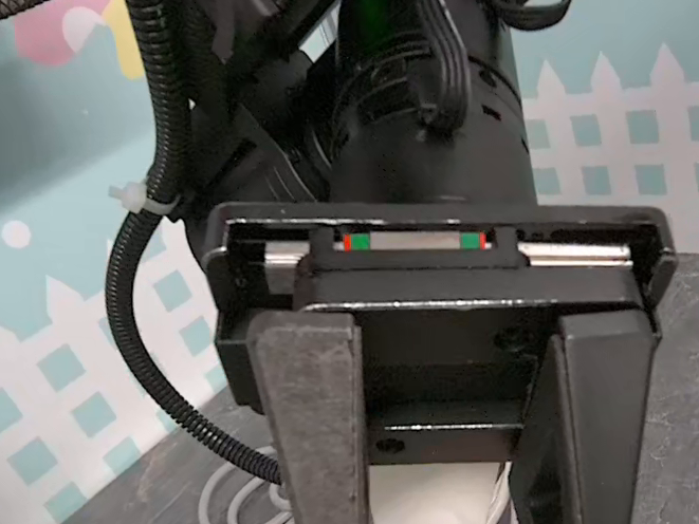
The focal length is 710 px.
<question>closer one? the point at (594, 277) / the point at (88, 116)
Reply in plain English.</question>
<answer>Between the point at (88, 116) and the point at (594, 277), the nearer to the camera turns out to be the point at (594, 277).</answer>
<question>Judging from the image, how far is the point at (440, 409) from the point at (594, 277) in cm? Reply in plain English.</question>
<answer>The direct distance between the point at (440, 409) and the point at (594, 277) works out to 5.1 cm.</answer>
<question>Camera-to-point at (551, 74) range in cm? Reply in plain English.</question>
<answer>Looking through the camera, the point at (551, 74) is about 69.8 cm away.</answer>
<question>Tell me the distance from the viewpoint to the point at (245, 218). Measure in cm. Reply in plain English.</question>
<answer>The point at (245, 218) appears at a camera distance of 15.5 cm.</answer>
